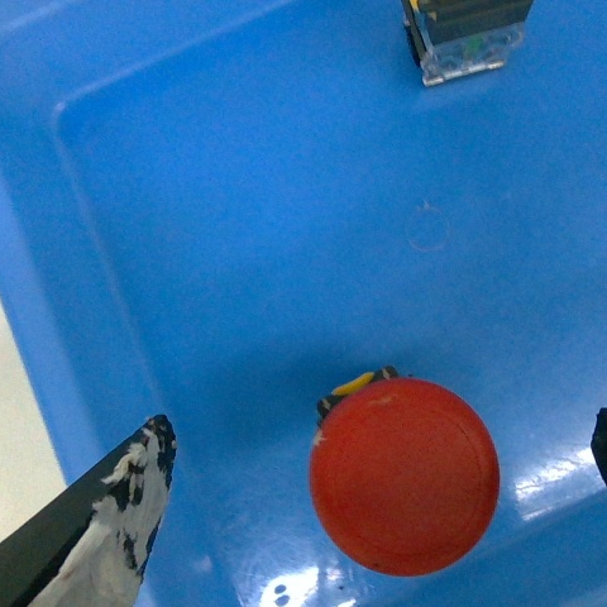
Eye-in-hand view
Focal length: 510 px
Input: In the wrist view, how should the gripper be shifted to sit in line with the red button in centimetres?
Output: right by 0.3, down by 0.8
